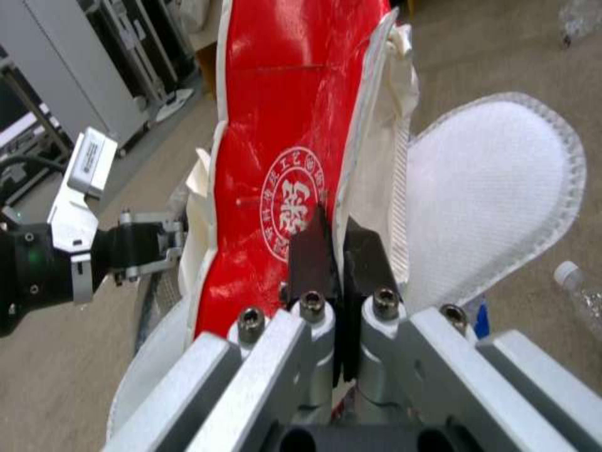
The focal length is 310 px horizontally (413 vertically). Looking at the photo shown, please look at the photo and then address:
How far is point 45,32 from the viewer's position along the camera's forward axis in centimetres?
189.4

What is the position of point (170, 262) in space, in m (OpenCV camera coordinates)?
(-0.111, 0.023, 0.257)

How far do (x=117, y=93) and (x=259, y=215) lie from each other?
2589mm

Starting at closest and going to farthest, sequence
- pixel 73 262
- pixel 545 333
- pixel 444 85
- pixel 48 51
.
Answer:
pixel 73 262, pixel 545 333, pixel 444 85, pixel 48 51

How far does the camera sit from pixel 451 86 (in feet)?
3.313

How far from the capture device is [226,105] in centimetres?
15.3

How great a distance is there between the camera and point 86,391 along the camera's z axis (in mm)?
875

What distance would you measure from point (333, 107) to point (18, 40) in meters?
2.793

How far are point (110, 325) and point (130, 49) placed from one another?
2090 millimetres

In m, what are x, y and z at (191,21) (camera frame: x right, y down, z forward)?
(-0.610, -0.853, 1.681)

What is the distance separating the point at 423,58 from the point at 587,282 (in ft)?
2.998

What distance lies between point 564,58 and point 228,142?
1.098 meters

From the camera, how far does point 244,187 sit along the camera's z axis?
0.149 metres

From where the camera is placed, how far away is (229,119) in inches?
6.04

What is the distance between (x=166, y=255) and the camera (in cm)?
25.5

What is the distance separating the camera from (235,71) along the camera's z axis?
150mm

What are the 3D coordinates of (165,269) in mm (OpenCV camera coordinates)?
(-114, 26, 255)

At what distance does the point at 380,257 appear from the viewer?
9.9 centimetres

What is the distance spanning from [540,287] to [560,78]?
0.551 metres

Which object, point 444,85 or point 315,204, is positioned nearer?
point 315,204

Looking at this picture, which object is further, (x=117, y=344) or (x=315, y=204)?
(x=117, y=344)

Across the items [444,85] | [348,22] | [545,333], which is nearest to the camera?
[348,22]

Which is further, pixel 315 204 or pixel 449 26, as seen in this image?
pixel 449 26
